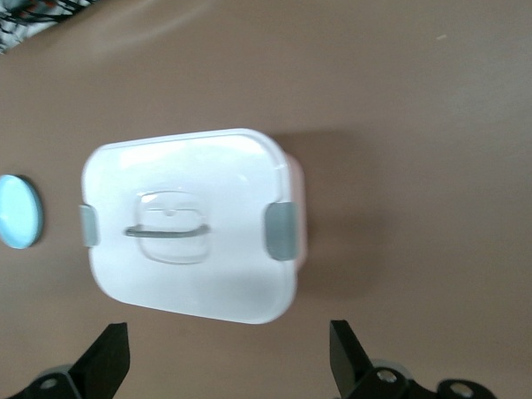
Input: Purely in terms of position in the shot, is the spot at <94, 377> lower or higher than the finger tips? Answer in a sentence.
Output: The spot at <94, 377> is lower in the shot.
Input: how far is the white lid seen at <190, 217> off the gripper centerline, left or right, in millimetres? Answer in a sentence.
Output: For the fingers to line up with the white lid seen at <190, 217>, the hand should shift 66 mm to the left.
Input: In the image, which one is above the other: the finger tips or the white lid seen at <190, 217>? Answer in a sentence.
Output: The white lid seen at <190, 217> appears above the finger tips in the image.
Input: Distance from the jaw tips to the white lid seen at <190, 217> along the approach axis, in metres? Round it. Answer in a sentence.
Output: The approach depth from the fingertips to the white lid seen at <190, 217> is about 0.28 m.
